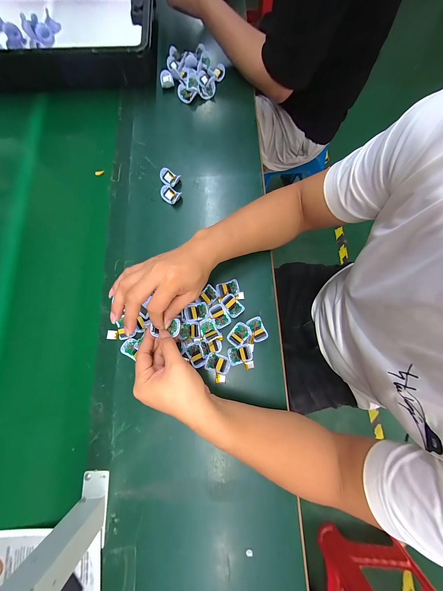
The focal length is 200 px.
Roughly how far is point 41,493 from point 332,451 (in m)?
0.480

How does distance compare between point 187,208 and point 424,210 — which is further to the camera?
point 187,208

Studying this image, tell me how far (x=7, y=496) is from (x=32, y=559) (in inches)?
7.95

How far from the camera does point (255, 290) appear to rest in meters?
0.402

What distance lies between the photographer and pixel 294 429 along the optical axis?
0.304 metres

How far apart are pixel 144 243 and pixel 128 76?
416mm

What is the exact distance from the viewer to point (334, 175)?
31.0 centimetres

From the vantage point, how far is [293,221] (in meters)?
0.364

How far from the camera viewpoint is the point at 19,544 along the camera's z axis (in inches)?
12.30

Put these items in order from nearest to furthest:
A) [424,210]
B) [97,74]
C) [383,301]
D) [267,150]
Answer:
[424,210] → [383,301] → [97,74] → [267,150]

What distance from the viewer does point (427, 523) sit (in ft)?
0.631

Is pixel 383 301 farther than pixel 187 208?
No

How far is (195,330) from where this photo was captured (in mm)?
366

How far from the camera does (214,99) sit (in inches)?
20.19

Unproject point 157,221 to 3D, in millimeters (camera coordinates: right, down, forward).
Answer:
(-134, -156, 428)

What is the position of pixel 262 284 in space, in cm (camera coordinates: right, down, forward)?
(8.1, -2.2, 40.5)

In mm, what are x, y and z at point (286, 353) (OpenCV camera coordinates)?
(163, 146, 518)

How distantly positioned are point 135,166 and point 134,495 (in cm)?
61.9

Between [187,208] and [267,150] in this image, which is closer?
[187,208]

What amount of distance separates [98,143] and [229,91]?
15.13 inches

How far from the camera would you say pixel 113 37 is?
2.228 feet

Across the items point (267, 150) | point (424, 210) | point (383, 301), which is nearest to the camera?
point (424, 210)

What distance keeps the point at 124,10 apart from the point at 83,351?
3.286 ft
